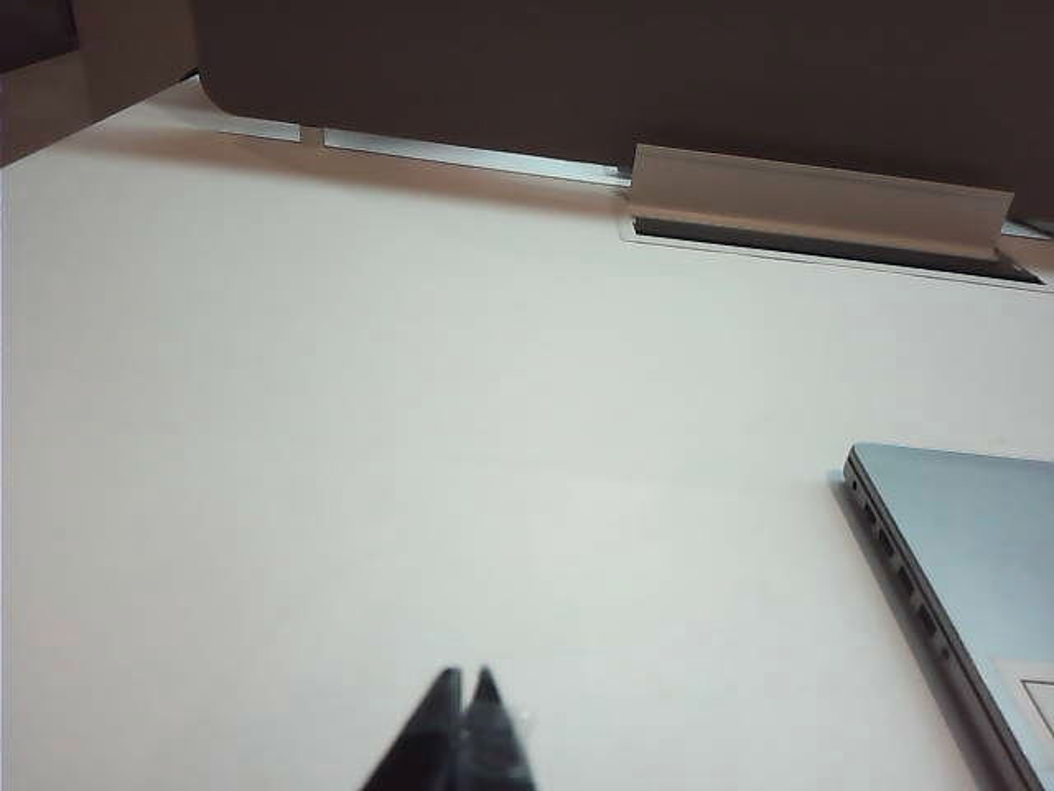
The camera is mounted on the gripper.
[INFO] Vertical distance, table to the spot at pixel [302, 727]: 0.0 centimetres
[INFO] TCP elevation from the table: 13.9 centimetres
